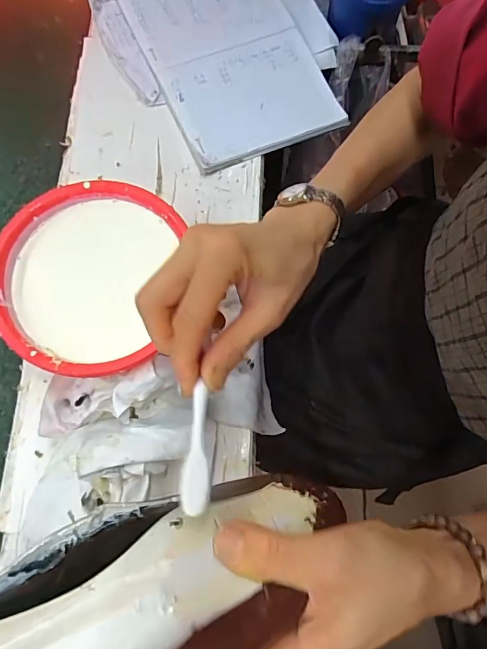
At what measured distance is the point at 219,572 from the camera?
21.5 cm

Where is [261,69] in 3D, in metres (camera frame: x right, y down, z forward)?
(0.026, -0.338, 0.561)

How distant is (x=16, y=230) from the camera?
0.427m

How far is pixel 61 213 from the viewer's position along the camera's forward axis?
451 mm

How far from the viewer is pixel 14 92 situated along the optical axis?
1.080 metres

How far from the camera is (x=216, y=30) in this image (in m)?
0.565

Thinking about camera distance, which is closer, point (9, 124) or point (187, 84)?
point (187, 84)

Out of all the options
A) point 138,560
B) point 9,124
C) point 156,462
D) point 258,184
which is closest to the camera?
point 138,560

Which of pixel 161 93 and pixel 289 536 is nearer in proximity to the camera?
pixel 289 536

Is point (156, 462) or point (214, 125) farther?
point (214, 125)

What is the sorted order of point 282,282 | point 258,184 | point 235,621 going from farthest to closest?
1. point 258,184
2. point 282,282
3. point 235,621

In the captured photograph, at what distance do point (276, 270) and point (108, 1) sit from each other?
0.546 m

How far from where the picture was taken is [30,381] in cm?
46.2

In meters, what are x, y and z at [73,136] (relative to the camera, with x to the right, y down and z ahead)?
(-0.205, -0.230, 0.534)

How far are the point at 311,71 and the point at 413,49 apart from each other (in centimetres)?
15.1

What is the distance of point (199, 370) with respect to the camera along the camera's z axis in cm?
26.2

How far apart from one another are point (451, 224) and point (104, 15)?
0.553m

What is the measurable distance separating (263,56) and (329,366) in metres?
0.417

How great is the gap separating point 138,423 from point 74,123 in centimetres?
37.8

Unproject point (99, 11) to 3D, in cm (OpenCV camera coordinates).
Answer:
(-19.0, -41.9, 58.0)

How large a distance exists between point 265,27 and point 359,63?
142 mm

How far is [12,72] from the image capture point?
3.446 ft

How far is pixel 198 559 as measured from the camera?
0.219 metres
